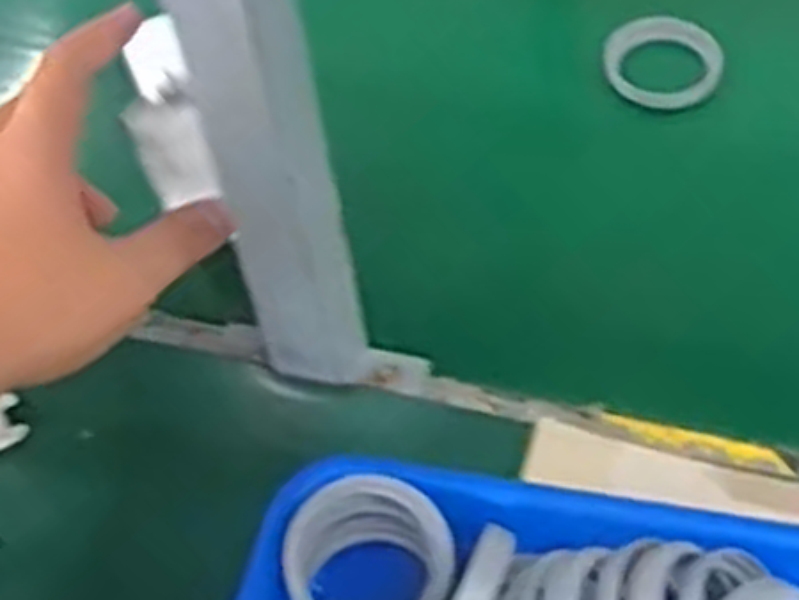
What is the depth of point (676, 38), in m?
0.67
